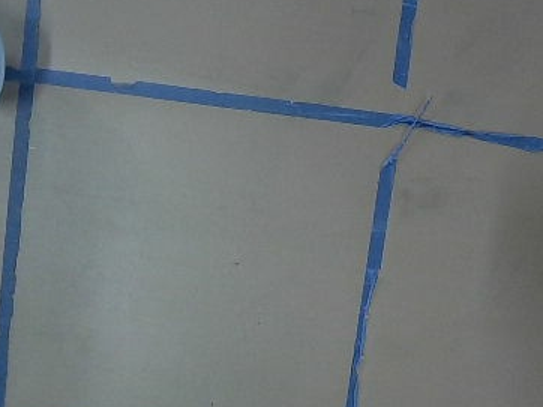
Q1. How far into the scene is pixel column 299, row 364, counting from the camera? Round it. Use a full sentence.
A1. Measured from the camera, pixel column 299, row 364 is 19 inches away.

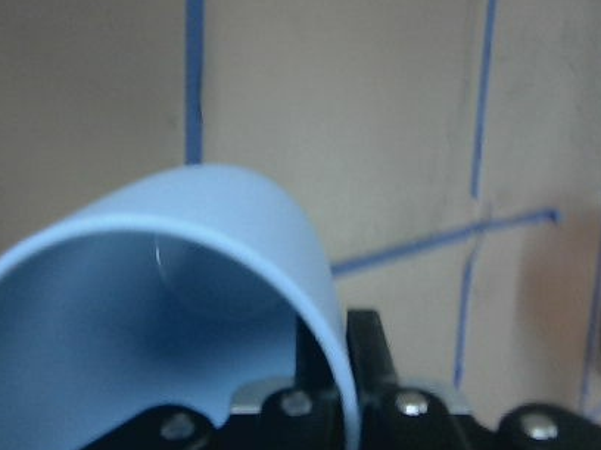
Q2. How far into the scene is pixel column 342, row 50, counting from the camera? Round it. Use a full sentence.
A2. Measured from the camera, pixel column 342, row 50 is 15 inches away.

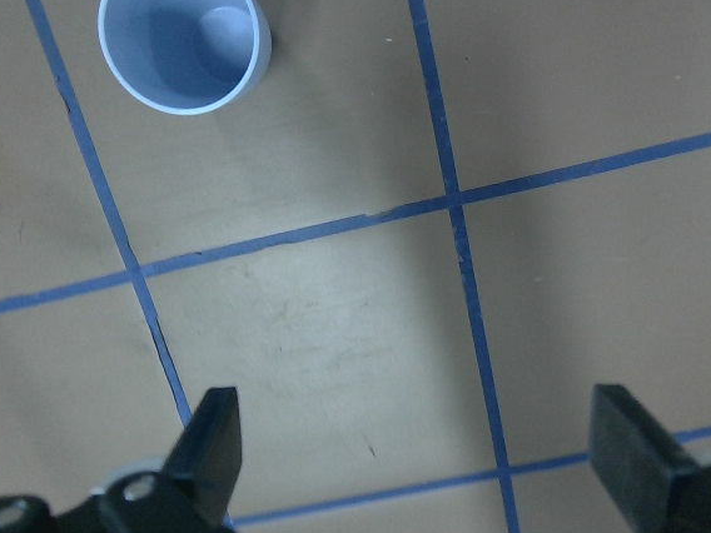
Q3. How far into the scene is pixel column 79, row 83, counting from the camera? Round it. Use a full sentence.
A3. Measured from the camera, pixel column 79, row 83 is 15 inches away.

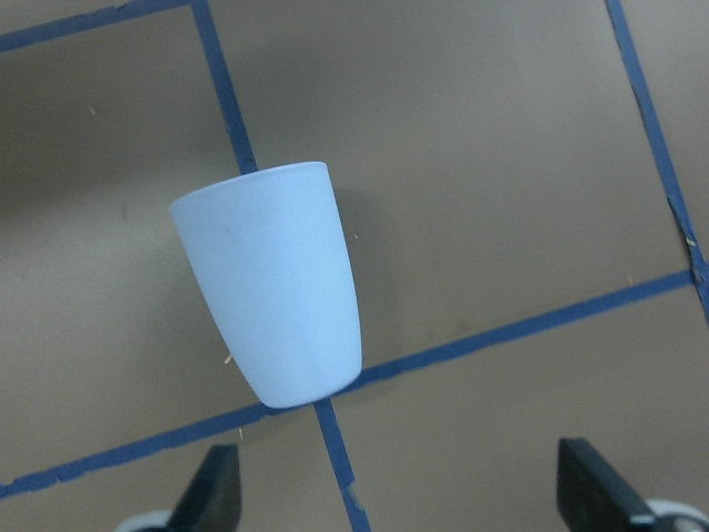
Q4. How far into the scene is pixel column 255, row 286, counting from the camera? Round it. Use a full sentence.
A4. Measured from the camera, pixel column 255, row 286 is 9 inches away.

